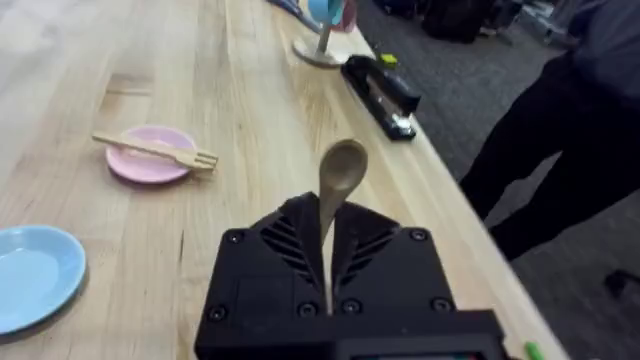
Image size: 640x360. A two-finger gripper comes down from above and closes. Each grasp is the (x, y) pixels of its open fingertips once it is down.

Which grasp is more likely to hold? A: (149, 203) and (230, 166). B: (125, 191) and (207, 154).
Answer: B

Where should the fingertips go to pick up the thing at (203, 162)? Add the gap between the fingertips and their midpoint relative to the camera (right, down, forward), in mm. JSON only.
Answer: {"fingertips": [[102, 171], [198, 146]], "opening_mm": 90, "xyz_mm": [-164, -16, 352]}

